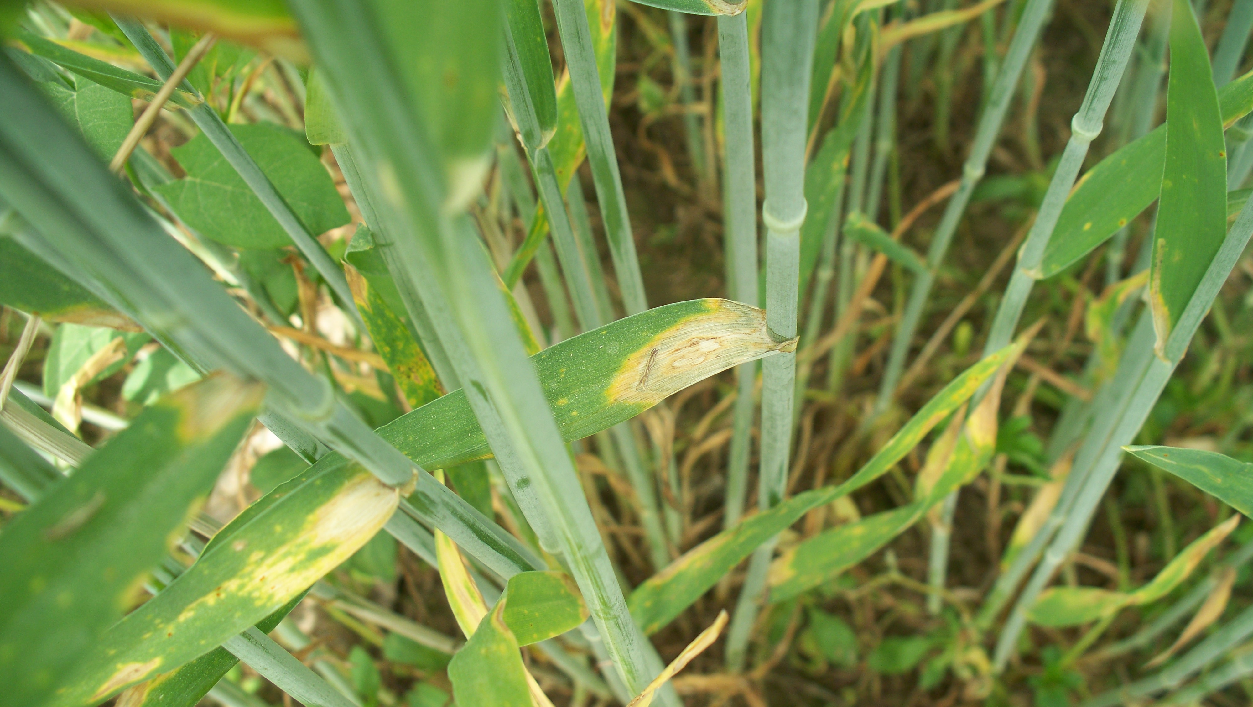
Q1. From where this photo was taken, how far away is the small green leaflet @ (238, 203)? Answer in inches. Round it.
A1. About 7 in.

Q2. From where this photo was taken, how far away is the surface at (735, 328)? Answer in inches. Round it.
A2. About 5 in.

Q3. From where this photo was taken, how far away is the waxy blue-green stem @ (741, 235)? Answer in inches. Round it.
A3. About 7 in.

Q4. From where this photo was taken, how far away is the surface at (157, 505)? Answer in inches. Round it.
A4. About 4 in.

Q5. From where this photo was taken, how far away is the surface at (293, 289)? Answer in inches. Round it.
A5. About 8 in.

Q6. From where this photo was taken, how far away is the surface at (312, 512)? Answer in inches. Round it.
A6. About 4 in.

